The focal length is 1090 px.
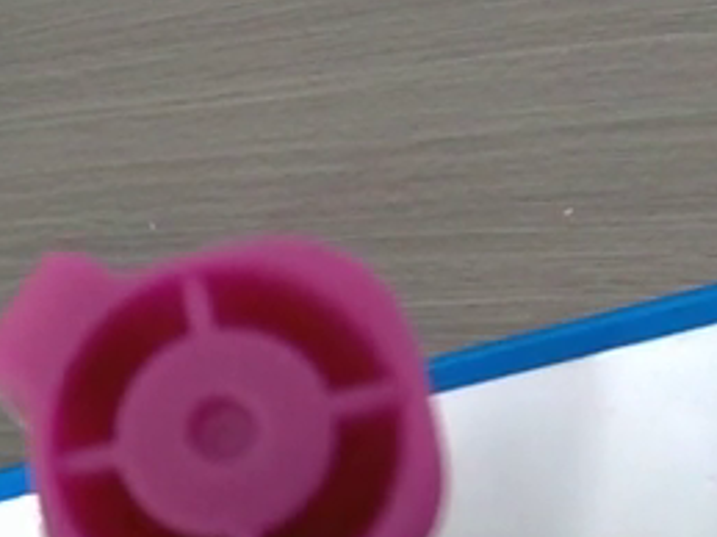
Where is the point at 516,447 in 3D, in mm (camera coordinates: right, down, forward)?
(27, 31, 189)

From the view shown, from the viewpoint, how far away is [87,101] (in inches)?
17.75

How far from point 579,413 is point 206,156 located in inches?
10.23

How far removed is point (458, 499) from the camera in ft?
0.630

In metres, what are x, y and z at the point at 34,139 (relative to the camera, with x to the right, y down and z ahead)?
(-0.135, -0.053, 0.449)

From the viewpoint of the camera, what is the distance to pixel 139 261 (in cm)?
40.4

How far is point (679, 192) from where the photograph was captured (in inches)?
14.01

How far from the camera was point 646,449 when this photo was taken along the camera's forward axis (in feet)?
0.605

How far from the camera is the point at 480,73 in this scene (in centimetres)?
39.9

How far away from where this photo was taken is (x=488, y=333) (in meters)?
0.352

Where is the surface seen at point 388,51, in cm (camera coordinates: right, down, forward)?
(1.0, -7.9, 41.5)

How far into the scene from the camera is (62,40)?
0.471m

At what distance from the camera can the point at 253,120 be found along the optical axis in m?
0.420
